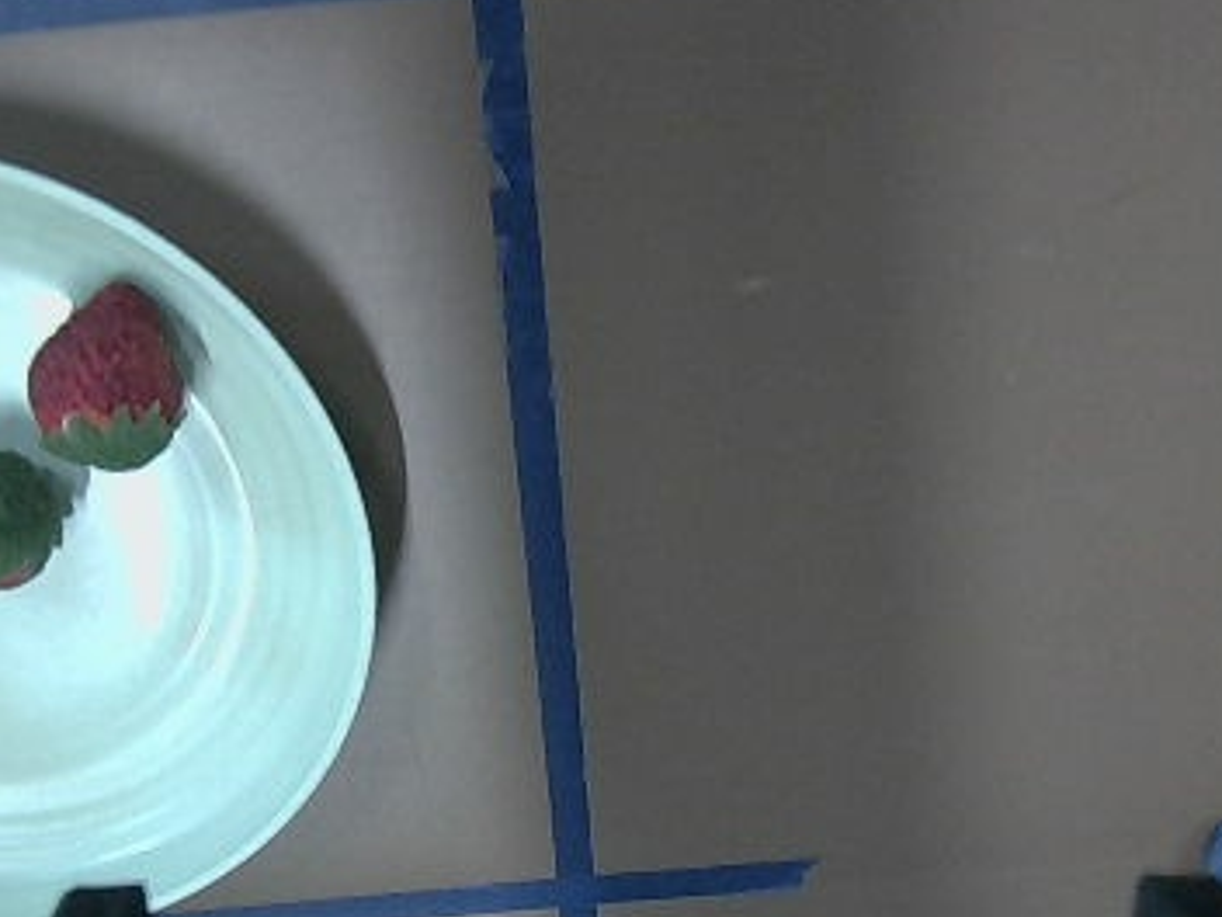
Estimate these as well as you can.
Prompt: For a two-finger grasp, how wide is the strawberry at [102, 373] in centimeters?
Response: 3

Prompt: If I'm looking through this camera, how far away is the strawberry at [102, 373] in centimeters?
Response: 32

